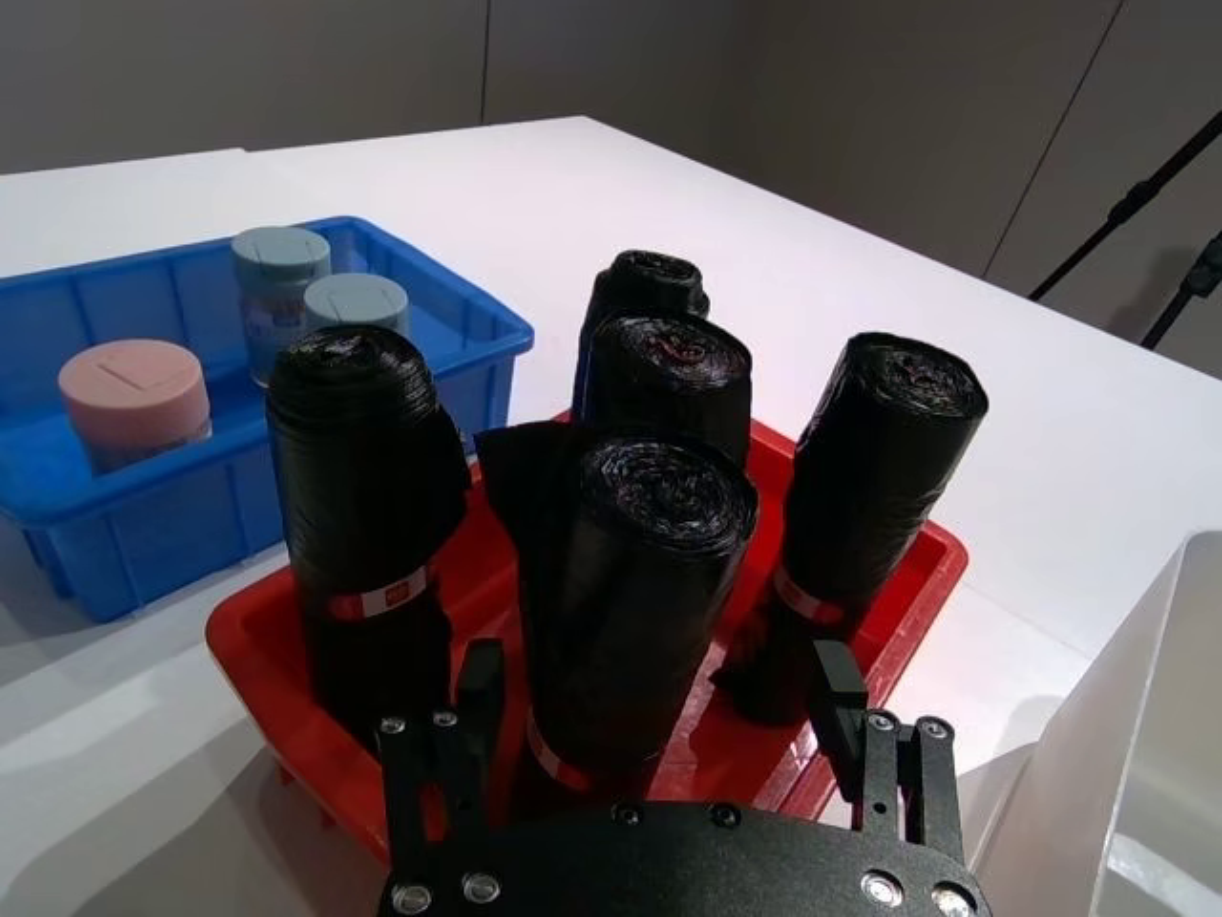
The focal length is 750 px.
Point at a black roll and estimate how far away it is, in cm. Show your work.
Location: (673, 373)
Opposite edges: (591, 355), (749, 399)
Span in the image = √((749 - 591)² + (399 - 355)²) = 164 px
True span ≈ 4.6 cm
Distance from the camera = focal length × true span / span in the image = 750 × 4.6 / 164 = 21.0 cm
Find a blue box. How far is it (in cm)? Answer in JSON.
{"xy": [134, 533], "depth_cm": 28.4}
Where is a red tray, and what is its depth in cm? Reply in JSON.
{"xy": [718, 755], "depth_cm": 29.6}
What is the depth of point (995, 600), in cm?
41.4
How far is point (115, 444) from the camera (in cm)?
28.7
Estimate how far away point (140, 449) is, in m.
0.290
